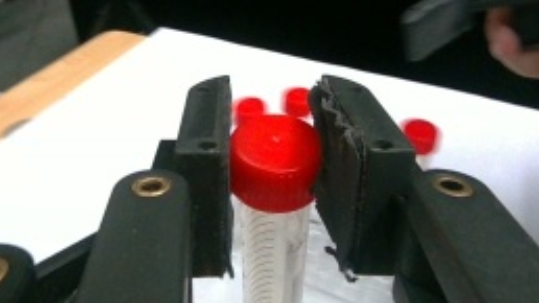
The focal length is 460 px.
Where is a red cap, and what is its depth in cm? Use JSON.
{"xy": [276, 145], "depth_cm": 9.0}
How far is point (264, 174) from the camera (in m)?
0.085
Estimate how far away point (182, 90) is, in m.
0.518
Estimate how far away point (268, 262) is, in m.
0.102
